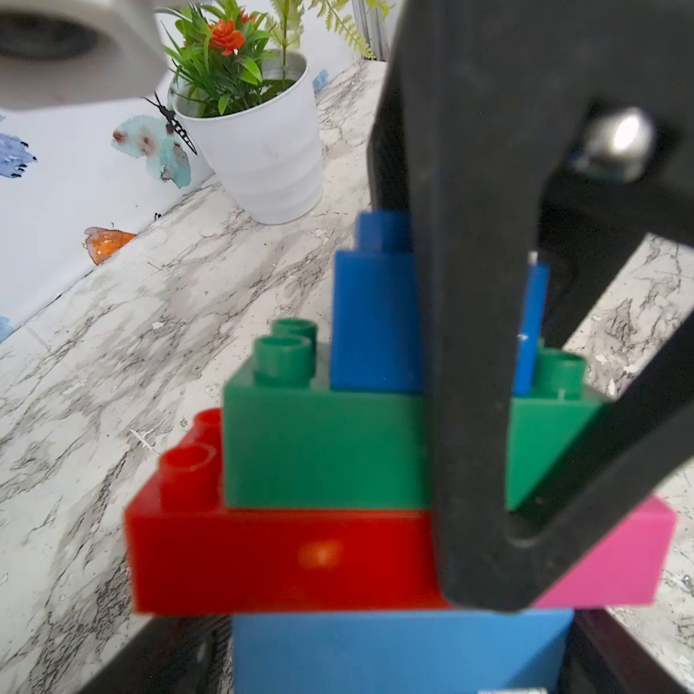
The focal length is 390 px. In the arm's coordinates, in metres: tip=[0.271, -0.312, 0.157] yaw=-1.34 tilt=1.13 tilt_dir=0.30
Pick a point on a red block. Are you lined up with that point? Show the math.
Red block: pixel (215, 560)
Where the gripper would land, going straight down: (417, 629)
Error right in the picture ≈ -0.020 m
Error up in the picture ≈ -0.005 m, after correcting for the viewing angle (in raw pixels, the point is above the landing spot)
Picture right, in the arm's axes = (cos(yaw), sin(yaw)) = (cos(-1.34), sin(-1.34)) = (0.229, -0.973)
Picture up, in the arm's axes = (-sin(yaw), cos(yaw)) = (0.973, 0.229)
Move = error right * picture right + error up * picture up = -0.020 * (0.229, -0.973) + (-0.005) * (0.973, 0.229) = (-0.009, 0.018) m
Goal = tip + move = (0.271, -0.312) + (-0.009, 0.018) = (0.262, -0.294) m
Length of the move = sqrt((-0.009)^2 + 0.018^2) = 0.02012 m
Lined up (within 0.02 m)? 0.02012 >= 0.02, so no
